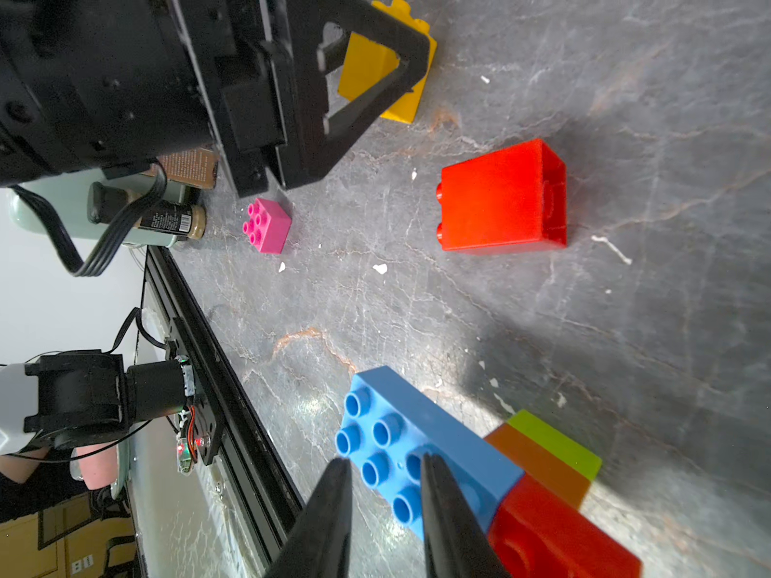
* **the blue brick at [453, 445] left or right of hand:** right
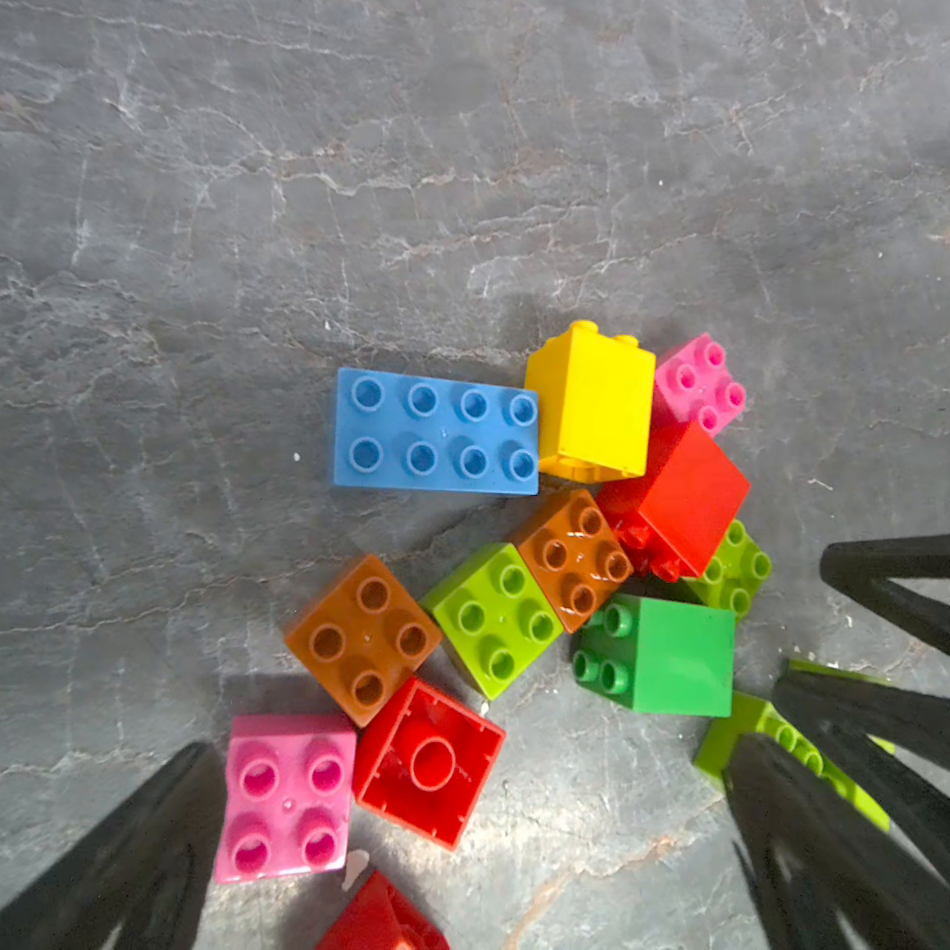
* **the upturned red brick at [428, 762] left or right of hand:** left
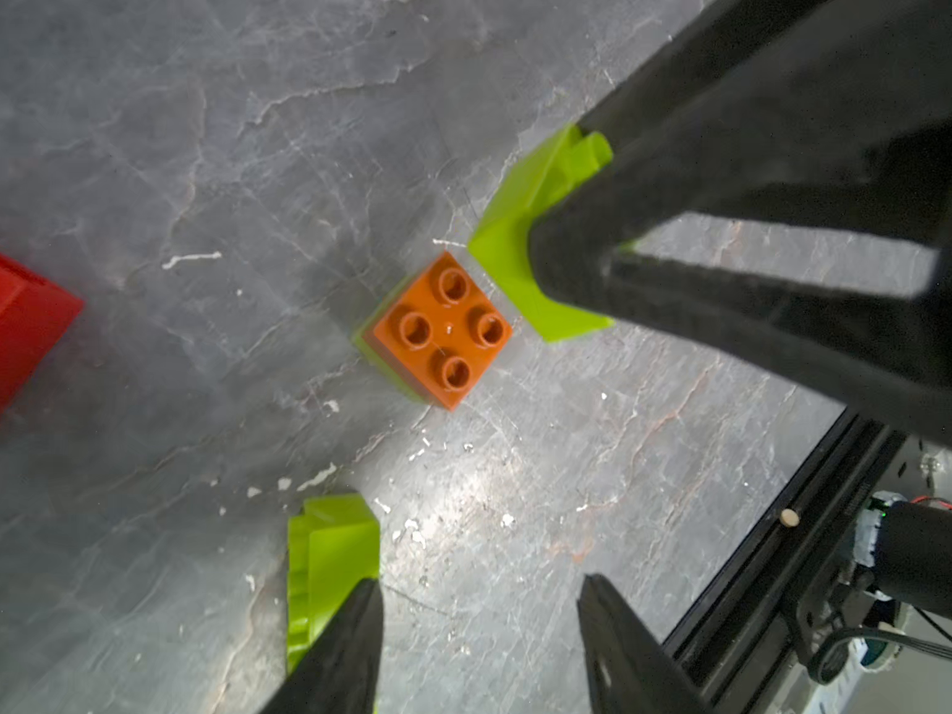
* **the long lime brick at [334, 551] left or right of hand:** left
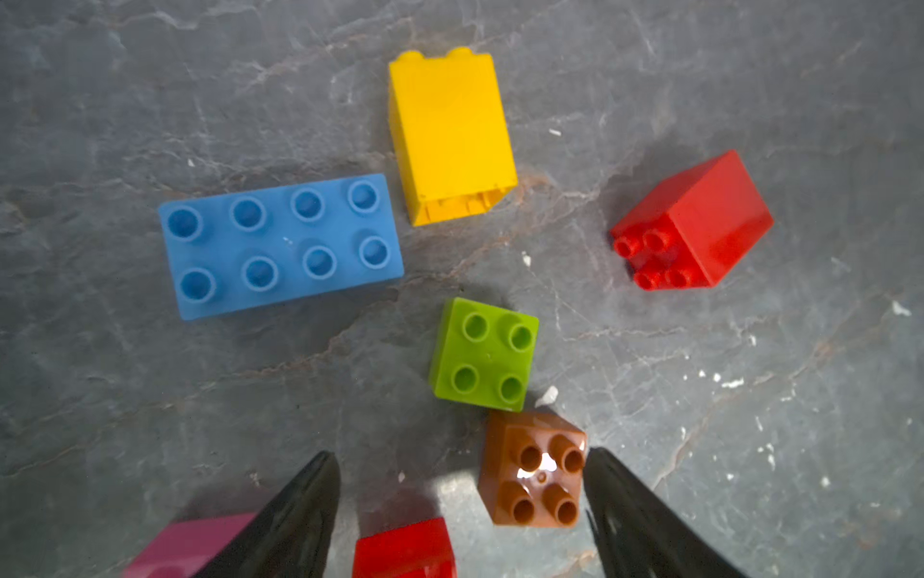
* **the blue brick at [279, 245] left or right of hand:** left
